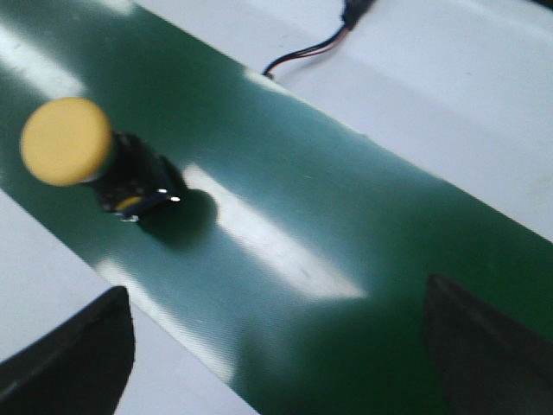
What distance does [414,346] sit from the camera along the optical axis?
200 millimetres

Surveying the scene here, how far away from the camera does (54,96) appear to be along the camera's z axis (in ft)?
0.873

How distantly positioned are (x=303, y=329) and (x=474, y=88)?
0.210m

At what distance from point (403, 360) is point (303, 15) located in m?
0.261

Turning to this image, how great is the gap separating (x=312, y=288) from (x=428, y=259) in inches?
2.28

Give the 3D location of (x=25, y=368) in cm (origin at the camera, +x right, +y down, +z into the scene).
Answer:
(-4.4, 3.0, 7.6)

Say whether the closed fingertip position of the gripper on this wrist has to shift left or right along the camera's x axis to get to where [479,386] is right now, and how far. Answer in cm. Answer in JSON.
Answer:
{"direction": "right", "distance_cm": 4.0}

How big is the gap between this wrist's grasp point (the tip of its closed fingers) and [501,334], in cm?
5.3

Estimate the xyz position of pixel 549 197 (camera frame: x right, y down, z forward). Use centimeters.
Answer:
(17.6, 0.0, 27.4)

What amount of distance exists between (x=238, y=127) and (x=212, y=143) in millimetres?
18

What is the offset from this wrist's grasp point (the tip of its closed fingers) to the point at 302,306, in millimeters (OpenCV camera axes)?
(11, 22, 95)

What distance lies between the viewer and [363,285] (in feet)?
0.688

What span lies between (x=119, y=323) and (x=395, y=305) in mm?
141

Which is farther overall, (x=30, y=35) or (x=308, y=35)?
(x=308, y=35)

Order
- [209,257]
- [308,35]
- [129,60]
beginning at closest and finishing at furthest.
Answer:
1. [209,257]
2. [129,60]
3. [308,35]

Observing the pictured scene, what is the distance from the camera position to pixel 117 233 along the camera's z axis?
23.7 cm

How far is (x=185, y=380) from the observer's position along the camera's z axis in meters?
0.281

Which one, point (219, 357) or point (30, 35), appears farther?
point (30, 35)

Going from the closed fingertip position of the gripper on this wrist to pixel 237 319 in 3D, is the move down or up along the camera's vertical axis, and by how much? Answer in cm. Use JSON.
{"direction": "down", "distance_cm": 3.0}

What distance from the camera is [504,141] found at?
288mm

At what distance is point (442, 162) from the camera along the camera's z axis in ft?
0.951

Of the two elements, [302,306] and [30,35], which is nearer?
[302,306]

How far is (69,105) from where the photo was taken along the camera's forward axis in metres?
0.151

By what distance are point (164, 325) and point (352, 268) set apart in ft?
0.334

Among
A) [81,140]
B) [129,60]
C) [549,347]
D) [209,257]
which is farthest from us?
[129,60]

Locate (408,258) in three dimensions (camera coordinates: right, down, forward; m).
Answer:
(0.066, 0.030, 0.209)

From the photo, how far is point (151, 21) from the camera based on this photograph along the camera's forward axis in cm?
26.7
